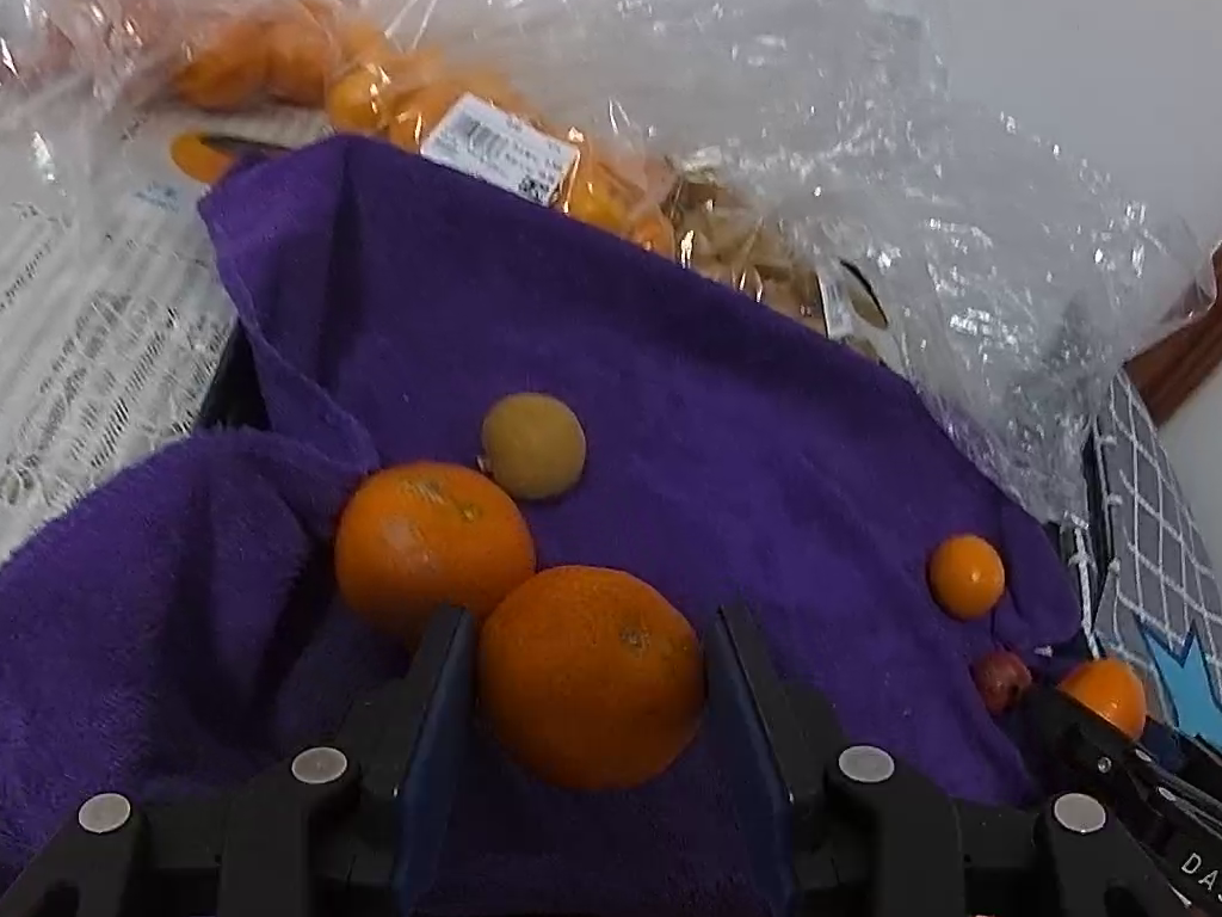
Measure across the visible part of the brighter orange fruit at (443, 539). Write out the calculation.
True size ≈ 3.9 cm
Endpoints: (338, 581), (518, 510)
Size in pixels = sqrt((518 - 338)^2 + (581 - 510)^2) = 193 px
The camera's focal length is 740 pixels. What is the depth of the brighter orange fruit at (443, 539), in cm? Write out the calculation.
Depth = focal length * true size / size in pixels = 740 * 3.9 / 193 = 15.0 cm
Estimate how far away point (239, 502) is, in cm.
12.2
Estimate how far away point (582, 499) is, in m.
0.206
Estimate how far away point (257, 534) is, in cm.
12.4
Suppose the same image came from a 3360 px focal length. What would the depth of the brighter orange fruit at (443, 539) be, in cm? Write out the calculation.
Depth = focal length * true size / size in pixels = 3360 * 3.9 / 193 = 67.9 cm
